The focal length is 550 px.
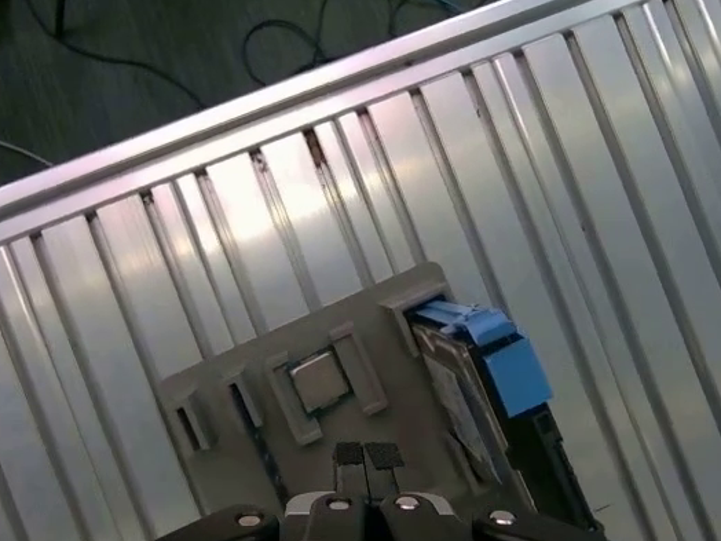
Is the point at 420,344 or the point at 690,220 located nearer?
the point at 420,344

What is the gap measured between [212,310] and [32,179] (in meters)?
0.15

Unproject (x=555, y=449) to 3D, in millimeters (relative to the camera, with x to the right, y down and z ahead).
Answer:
(79, 73, 229)

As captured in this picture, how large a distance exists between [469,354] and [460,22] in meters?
0.27

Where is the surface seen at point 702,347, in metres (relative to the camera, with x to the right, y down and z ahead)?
(0.243, 0.055, 0.402)

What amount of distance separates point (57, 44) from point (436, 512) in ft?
4.49

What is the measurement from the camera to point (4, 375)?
353mm

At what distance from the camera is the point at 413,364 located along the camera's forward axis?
1.212 feet

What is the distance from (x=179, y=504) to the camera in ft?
1.19

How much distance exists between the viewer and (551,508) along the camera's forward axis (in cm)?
22.8

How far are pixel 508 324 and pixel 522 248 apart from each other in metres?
0.18

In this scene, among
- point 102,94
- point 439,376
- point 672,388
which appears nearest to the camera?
point 439,376

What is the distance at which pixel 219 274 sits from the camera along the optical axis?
0.37 m

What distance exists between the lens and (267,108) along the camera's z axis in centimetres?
37.5

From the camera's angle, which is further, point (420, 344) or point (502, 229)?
point (502, 229)

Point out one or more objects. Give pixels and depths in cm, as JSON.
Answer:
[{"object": "processor chip", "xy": [314, 380], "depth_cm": 35.6}]

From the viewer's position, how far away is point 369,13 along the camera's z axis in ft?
4.05

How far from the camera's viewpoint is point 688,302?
40.1 centimetres
